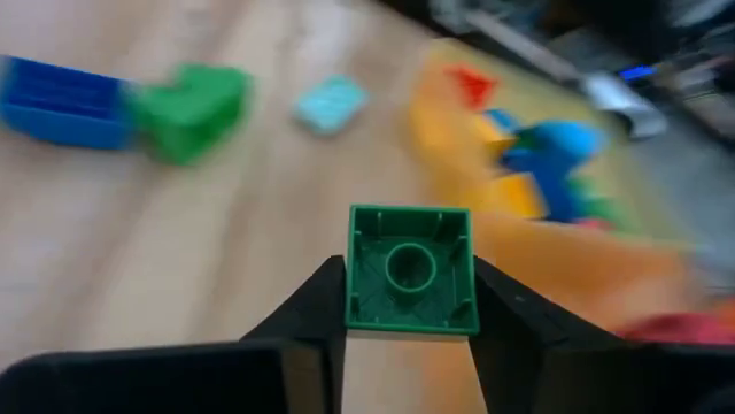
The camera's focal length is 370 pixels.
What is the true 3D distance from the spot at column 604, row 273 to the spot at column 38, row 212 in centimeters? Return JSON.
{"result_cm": 35.8}

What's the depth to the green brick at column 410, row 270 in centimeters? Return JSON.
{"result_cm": 10.0}

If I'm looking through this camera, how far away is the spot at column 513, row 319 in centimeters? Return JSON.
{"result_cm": 7.0}

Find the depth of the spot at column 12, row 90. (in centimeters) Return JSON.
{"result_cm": 15.9}

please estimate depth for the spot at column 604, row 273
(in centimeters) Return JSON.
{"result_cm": 29.3}

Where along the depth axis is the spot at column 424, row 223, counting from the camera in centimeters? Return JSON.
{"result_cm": 10.1}

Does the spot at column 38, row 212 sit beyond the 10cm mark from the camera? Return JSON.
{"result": true}

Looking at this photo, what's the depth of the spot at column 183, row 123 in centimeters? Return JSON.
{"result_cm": 18.2}

